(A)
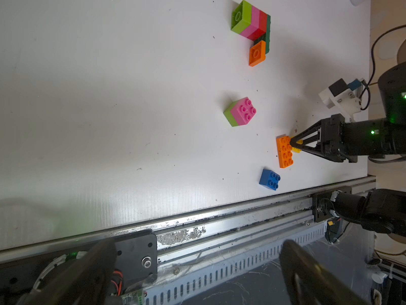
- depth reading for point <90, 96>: 20.9 centimeters.
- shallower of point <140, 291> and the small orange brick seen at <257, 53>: Point <140, 291>.
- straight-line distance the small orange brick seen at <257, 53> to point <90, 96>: 29.0 centimeters.
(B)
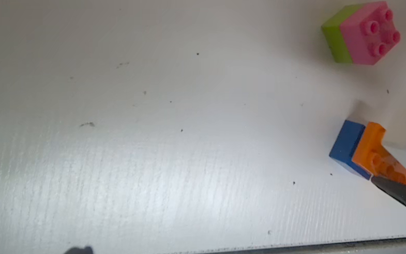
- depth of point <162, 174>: 22.2 centimeters.
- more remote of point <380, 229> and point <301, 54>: Point <380, 229>.
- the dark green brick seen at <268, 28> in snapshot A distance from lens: 31.5 centimeters.
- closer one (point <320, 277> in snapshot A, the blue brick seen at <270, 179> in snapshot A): Point <320, 277> in snapshot A.
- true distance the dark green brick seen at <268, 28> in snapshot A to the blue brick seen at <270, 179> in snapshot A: 26.6 centimeters.
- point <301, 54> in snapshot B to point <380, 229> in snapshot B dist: 17.2 centimeters.
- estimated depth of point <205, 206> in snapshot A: 29.4 centimeters.
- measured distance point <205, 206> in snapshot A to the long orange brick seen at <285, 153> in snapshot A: 21.9 centimeters.
